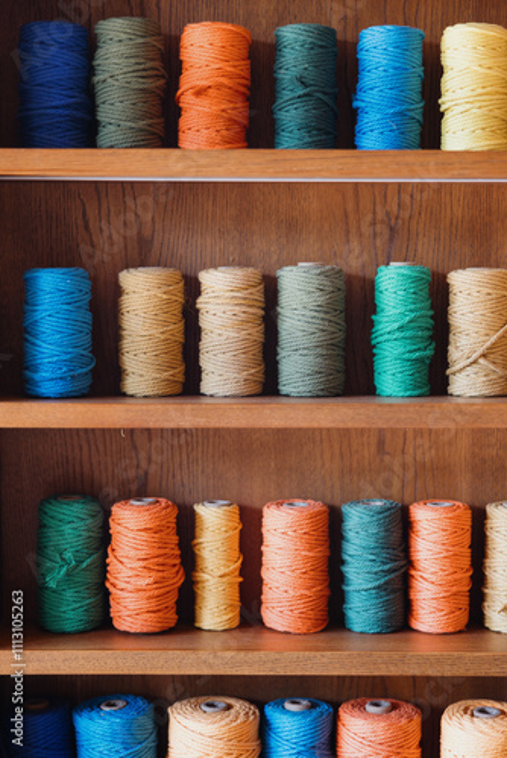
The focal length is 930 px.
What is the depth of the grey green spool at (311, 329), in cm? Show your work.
Edges: (311, 262), (311, 397)
Real size ≈ 22.9 cm
Size in pixels = 397 - 262 = 135 px
Distance = focal length × real size / size in pixels = 930 × 22.9 / 135 = 157.8 cm
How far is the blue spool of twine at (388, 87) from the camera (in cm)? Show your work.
Edges: (388, 25), (387, 149)
Real size ≈ 21.0 cm
Size in pixels = √((388 - 387)² + (149 - 25)²) = 124 px
Distance = focal length × real size / size in pixels = 930 × 21.0 / 124 = 157.5 cm
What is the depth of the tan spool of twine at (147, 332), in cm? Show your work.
Edges: (150, 267), (152, 396)
Real size ≈ 22.3 cm
Size in pixels = √((152 - 150)² + (396 - 267)²) = 129 px
Distance = focal length × real size / size in pixels = 930 × 22.3 / 129 = 160.8 cm
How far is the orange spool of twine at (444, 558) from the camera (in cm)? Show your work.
Edges: (440, 500), (440, 633)
Real size ≈ 23.3 cm
Size in pixels = 633 - 500 = 133 px
Distance = focal length × real size / size in pixels = 930 × 23.3 / 133 = 162.9 cm
